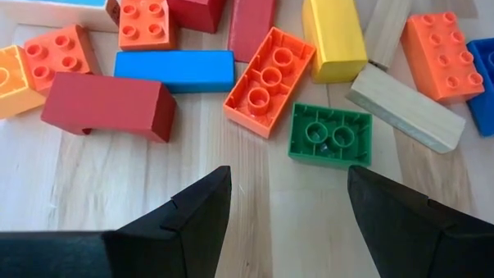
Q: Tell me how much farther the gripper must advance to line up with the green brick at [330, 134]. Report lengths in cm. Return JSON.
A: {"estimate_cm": 5.0}
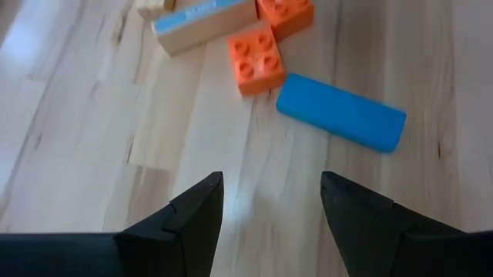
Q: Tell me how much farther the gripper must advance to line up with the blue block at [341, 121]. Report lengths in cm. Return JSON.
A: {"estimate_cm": 4.9}
